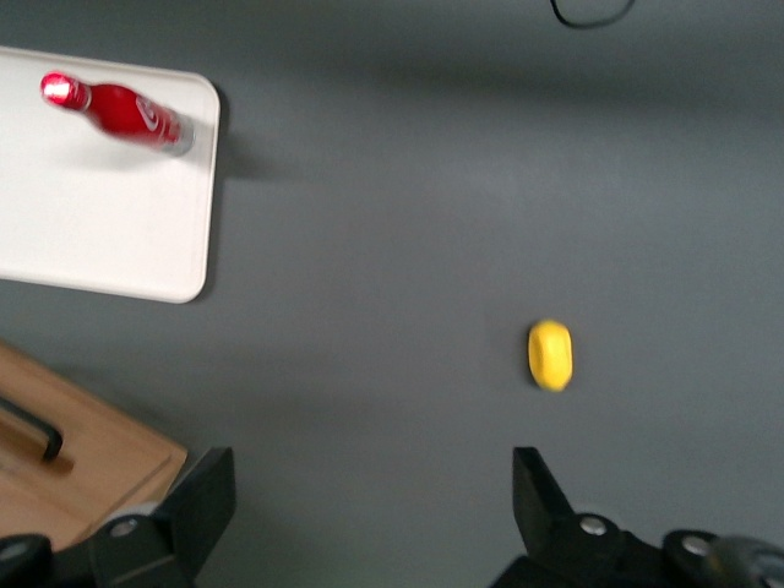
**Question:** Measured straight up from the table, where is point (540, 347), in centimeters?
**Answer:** 3.3cm

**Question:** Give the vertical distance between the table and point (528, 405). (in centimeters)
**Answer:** 0.0cm

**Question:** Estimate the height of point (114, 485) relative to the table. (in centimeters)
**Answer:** 13.3cm

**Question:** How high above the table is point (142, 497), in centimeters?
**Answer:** 12.8cm

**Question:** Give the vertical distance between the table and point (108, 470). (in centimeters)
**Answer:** 11.8cm

